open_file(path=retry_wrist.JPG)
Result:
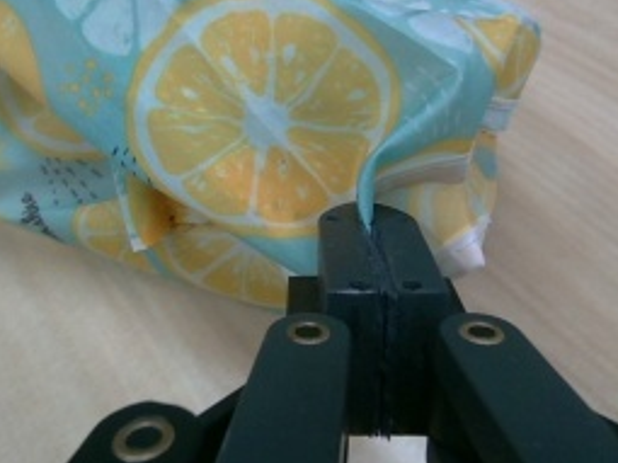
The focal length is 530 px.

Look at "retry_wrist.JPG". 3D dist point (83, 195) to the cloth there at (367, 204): 86 millimetres.
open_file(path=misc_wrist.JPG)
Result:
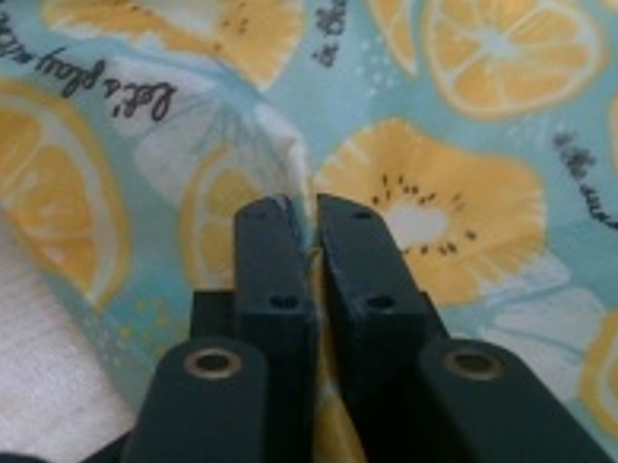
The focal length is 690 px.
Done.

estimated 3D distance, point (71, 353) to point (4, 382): 14 millimetres.
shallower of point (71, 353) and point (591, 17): Point (71, 353).
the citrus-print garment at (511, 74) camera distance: 186 millimetres.
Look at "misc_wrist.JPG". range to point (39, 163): 123 millimetres.
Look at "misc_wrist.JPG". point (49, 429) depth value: 134 millimetres.
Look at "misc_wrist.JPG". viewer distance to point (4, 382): 135 millimetres.
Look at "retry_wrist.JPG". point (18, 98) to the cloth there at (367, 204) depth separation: 46 millimetres.
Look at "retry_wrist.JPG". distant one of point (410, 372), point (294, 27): Point (294, 27).
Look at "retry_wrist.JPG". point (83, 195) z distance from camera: 147 millimetres.
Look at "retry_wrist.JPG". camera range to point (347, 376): 63 millimetres.
